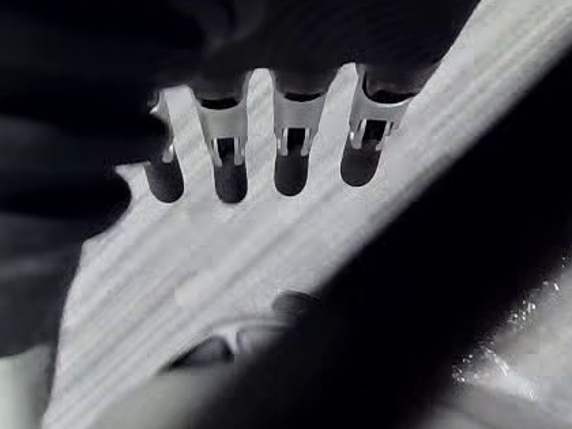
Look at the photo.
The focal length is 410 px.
Of the two, the spot at pixel (219, 142) and the spot at pixel (83, 358), the farther is the spot at pixel (83, 358).
In camera coordinates, the spot at pixel (94, 407) has a depth of 66.1 centimetres.
In the real scene, the spot at pixel (489, 38) and the spot at pixel (138, 297) are separated by 69.2 centimetres, point to point.
Measured in 3D, the distance from the spot at pixel (83, 358) to the spot at pixel (25, 398) is 74.5 centimetres.
Of the pair the spot at pixel (25, 398) and the spot at pixel (138, 297), the one farther out is the spot at pixel (138, 297).
Measured from the camera, the spot at pixel (489, 38) is 68.6 centimetres away.
The distance between the lens and the spot at pixel (198, 260) is 70.6 centimetres.
